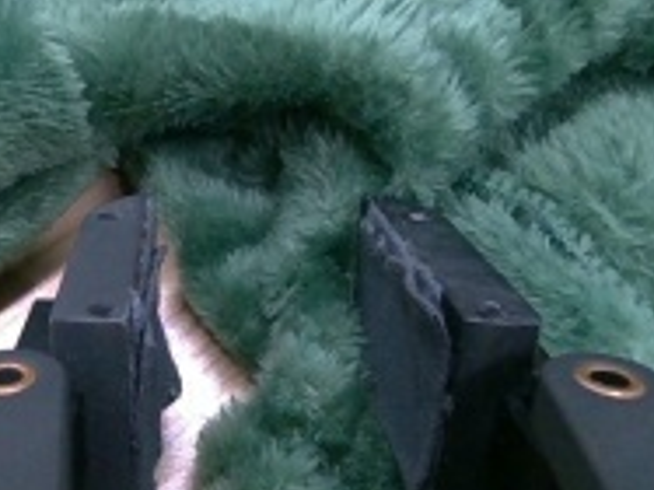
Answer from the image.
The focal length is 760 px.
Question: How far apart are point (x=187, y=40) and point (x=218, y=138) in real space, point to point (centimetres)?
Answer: 1.6 centimetres

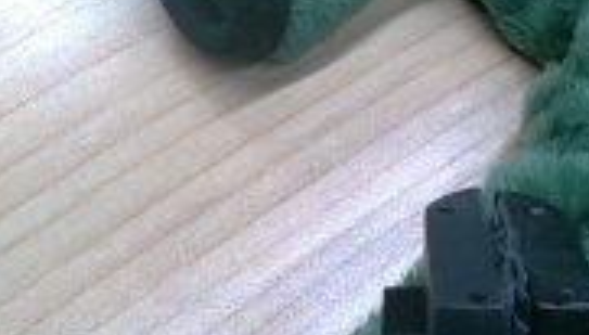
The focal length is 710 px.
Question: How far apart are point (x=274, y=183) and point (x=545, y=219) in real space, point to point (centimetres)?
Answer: 5.0 centimetres

